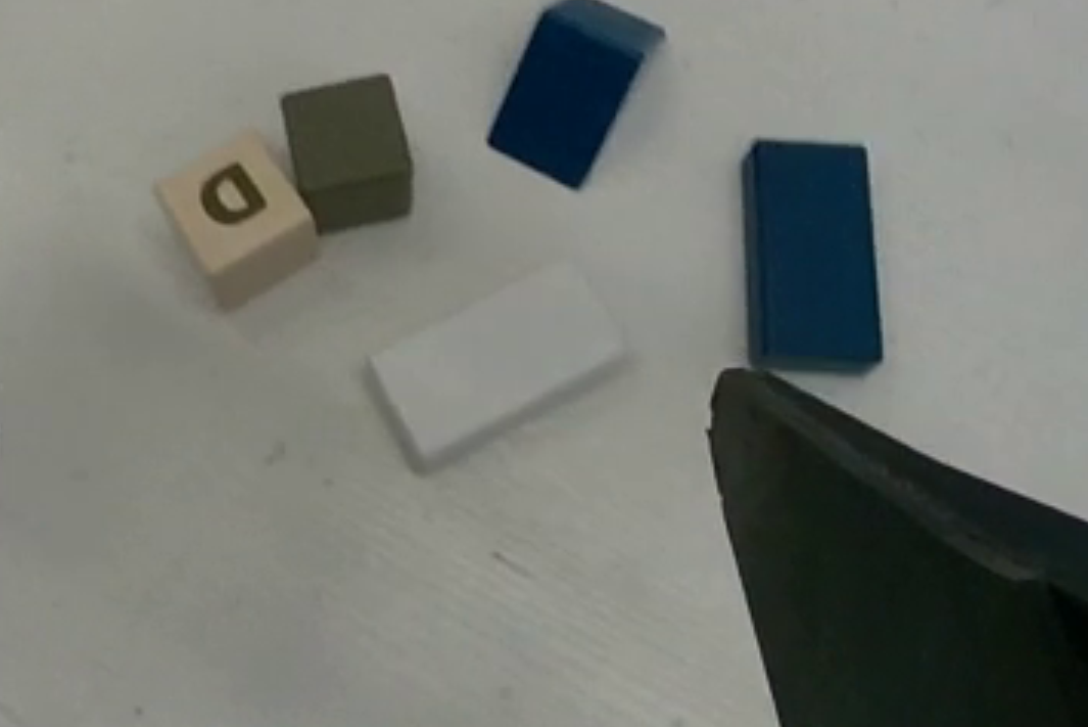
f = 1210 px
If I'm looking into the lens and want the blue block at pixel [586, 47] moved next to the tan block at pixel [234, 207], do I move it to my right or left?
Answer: right
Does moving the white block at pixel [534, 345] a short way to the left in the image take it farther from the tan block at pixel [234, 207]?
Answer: no
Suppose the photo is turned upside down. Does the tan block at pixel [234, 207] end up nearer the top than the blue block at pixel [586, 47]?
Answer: yes
